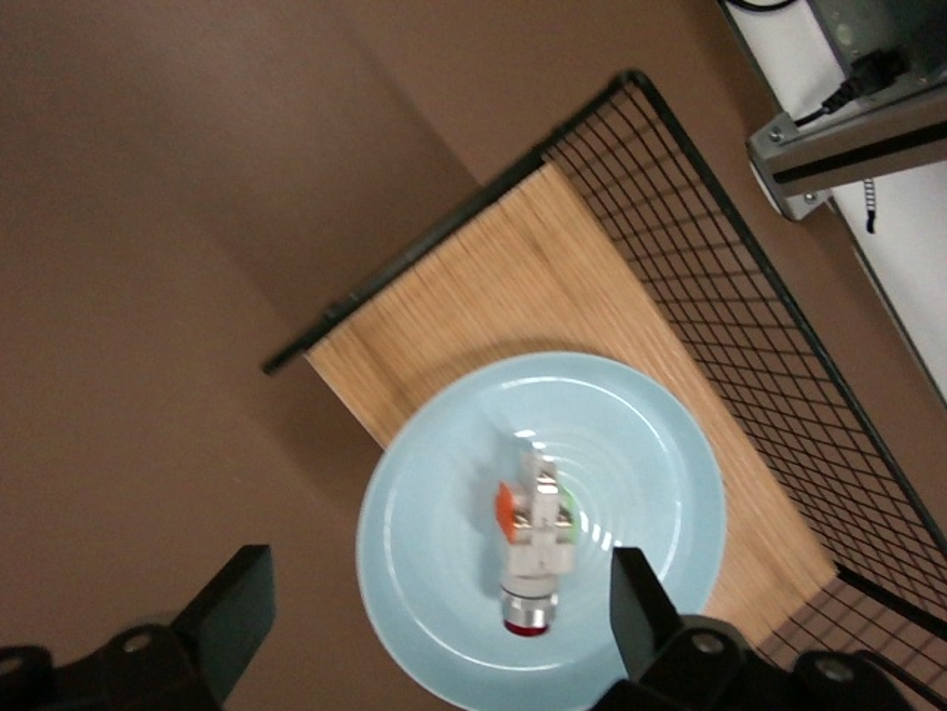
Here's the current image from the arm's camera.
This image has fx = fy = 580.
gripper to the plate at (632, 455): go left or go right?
The side of the gripper that the plate at (632, 455) is on is the right.

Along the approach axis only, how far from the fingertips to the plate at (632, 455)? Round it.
Only counting the approach direction, the plate at (632, 455) is forward of the fingertip plane by 0.13 m.

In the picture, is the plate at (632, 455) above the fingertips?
Yes.

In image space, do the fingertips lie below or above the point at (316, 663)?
The fingertips appear above the point at (316, 663) in the frame.

